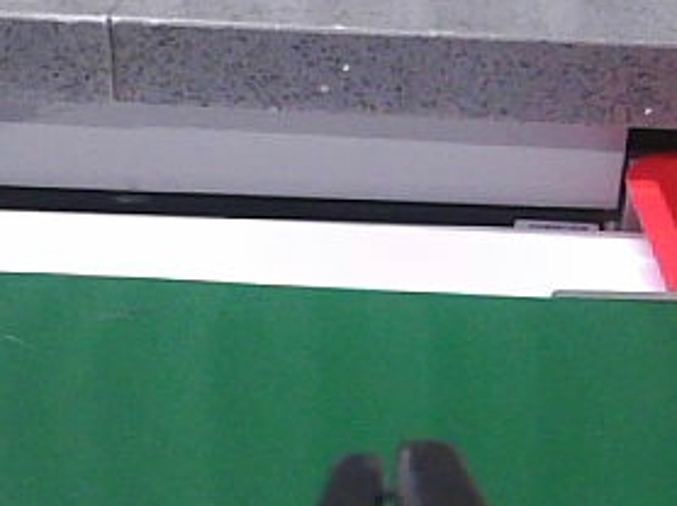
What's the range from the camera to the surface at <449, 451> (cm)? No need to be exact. 11
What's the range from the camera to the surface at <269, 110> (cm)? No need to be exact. 52
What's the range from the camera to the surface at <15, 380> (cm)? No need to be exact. 32
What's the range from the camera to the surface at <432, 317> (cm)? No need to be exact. 35
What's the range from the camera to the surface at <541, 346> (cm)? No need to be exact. 33
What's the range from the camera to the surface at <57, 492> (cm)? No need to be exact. 28
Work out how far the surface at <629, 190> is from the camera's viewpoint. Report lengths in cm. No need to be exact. 53
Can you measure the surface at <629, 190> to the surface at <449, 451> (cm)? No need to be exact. 44
